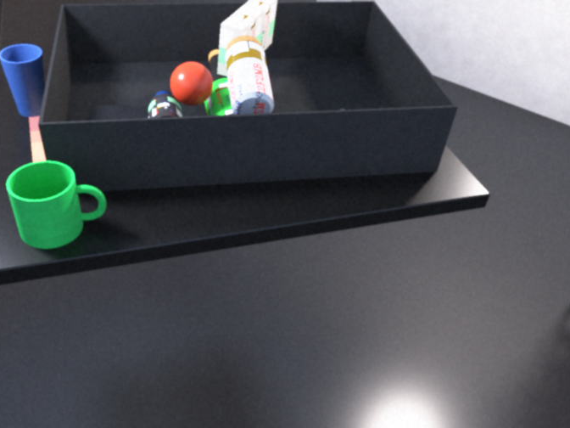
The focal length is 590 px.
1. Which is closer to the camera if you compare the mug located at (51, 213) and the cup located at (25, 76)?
the mug
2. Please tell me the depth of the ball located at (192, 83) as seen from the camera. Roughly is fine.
roughly 89 cm
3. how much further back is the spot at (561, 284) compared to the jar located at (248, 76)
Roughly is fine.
roughly 128 cm
